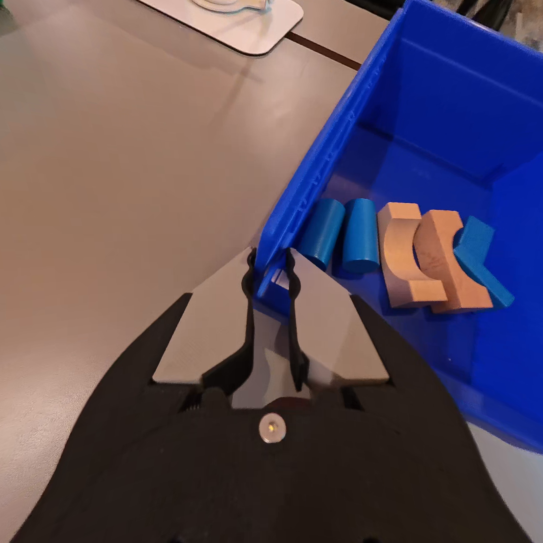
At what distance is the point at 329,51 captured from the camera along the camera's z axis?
0.332 m

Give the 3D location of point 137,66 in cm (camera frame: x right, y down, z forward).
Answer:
(-15.5, -23.6, 26.3)

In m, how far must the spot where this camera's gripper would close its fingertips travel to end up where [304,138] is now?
0.181

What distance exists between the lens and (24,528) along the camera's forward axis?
0.040 meters

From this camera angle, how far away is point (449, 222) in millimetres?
205

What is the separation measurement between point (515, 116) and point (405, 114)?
0.099m

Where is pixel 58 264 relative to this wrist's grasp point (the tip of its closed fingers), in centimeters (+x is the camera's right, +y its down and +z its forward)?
(-16.3, 0.9, 2.3)

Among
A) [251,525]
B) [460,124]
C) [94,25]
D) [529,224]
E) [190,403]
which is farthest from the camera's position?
[94,25]

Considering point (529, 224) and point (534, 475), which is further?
point (529, 224)

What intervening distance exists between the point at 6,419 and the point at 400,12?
0.417 m

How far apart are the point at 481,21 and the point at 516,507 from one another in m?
2.258

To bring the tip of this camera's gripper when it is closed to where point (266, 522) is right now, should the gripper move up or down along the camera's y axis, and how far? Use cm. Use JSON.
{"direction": "down", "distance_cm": 5.6}

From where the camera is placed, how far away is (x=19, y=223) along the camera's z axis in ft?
0.596

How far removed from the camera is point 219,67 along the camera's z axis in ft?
0.932

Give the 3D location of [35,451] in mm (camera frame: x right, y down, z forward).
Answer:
(-141, 108, 136)

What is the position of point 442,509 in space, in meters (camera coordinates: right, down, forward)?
(0.030, 0.041, 0.039)

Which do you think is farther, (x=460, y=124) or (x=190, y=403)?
(x=460, y=124)

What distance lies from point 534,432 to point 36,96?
481 millimetres

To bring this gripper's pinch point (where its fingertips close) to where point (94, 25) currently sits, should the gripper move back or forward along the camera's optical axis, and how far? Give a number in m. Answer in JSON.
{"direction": "forward", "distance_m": 0.124}

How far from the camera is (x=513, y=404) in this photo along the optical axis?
15.8 centimetres

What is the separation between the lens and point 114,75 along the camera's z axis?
253 millimetres

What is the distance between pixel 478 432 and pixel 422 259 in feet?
0.469

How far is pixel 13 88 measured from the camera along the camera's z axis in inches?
8.91

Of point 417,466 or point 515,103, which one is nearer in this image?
point 417,466

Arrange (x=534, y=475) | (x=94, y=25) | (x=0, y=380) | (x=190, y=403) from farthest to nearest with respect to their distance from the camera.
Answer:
(x=94, y=25) → (x=534, y=475) → (x=0, y=380) → (x=190, y=403)

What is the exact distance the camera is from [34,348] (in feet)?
0.506

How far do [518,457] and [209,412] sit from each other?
263 mm
